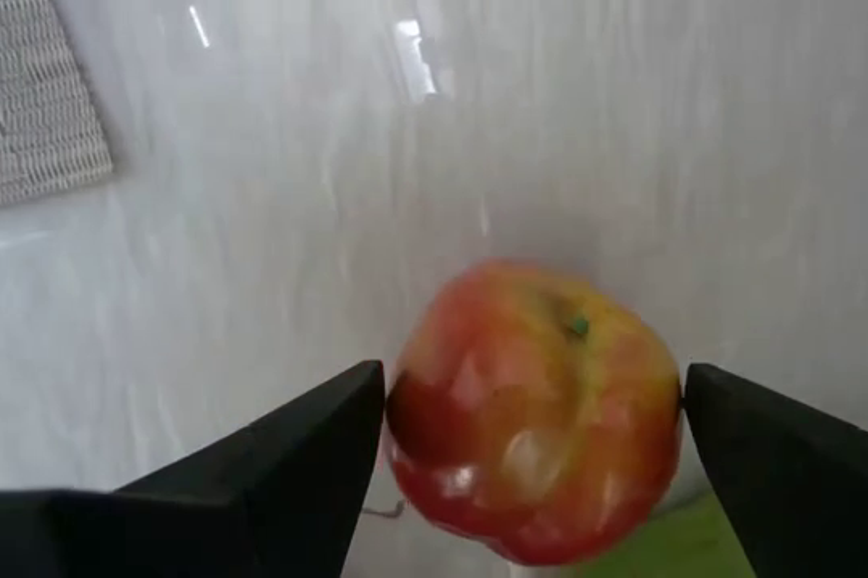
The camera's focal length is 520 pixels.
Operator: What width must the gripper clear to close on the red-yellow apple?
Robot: 2.3 in
